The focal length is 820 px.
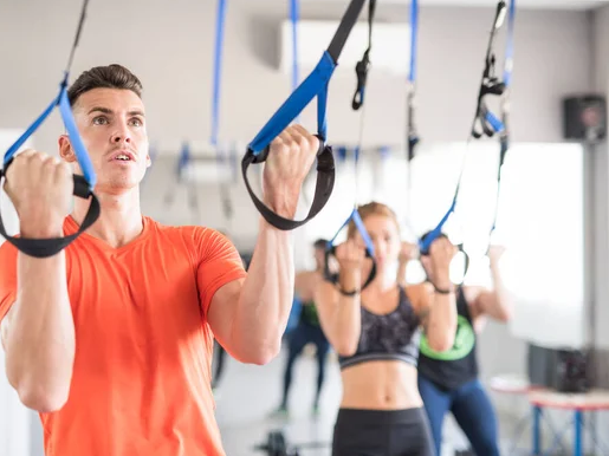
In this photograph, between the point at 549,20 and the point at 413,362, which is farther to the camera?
the point at 549,20

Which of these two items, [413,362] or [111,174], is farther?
[413,362]

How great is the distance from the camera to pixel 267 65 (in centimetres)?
458

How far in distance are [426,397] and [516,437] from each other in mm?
1855

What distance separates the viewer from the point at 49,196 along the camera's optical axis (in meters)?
1.18

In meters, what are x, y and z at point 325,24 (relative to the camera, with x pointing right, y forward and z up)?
(0.12, 4.55, 1.13)

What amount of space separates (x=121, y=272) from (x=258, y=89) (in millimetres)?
3158

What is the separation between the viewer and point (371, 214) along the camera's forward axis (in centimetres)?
319

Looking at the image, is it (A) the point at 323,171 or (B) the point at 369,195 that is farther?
(B) the point at 369,195

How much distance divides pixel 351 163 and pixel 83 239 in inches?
138

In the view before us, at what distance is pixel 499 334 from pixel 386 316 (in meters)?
2.72

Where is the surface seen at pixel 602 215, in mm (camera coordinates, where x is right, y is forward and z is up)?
(1843, 5122, 77)

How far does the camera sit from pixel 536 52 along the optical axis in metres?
4.94

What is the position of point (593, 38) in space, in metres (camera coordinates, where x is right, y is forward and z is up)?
(1.74, 5.00, 1.15)

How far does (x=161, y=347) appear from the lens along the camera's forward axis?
1.48m

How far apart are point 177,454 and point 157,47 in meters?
3.43

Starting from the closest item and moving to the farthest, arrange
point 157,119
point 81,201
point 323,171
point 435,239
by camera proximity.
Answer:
1. point 323,171
2. point 81,201
3. point 435,239
4. point 157,119

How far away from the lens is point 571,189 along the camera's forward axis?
5189mm

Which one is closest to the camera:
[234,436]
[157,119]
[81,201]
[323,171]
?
[323,171]

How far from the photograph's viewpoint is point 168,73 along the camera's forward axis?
4.50 m

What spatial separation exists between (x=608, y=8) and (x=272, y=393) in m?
3.21

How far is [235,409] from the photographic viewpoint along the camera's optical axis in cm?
538

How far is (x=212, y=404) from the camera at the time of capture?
61.0 inches
